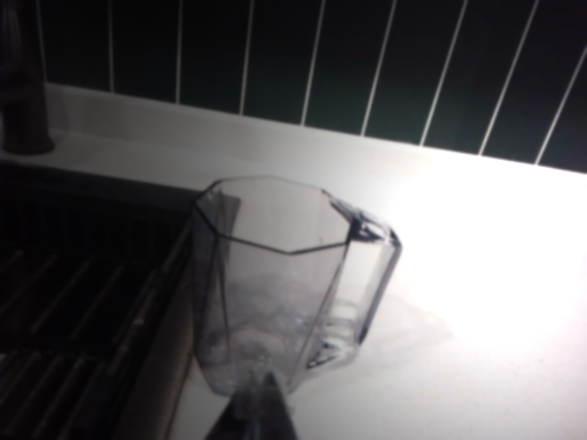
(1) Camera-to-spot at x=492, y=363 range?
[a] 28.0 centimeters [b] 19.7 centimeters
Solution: a
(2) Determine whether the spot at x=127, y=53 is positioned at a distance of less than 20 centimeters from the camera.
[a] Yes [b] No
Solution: b
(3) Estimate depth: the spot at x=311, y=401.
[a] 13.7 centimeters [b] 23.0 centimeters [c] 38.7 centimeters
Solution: b
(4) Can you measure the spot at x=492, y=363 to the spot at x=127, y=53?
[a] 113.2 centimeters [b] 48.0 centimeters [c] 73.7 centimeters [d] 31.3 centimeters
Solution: b
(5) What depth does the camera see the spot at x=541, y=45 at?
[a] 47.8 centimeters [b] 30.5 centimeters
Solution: a
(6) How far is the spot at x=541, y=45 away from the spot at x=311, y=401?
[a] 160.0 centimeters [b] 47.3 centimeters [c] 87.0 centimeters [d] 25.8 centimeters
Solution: b
